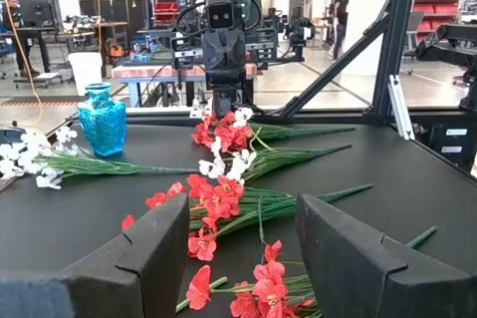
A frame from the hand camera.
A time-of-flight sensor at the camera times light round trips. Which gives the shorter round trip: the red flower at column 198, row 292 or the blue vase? The red flower.
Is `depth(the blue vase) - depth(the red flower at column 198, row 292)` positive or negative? Positive.
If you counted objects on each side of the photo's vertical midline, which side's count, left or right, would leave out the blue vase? Right.
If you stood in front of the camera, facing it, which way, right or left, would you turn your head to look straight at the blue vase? Right.
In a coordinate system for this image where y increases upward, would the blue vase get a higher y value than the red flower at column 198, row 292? Yes.
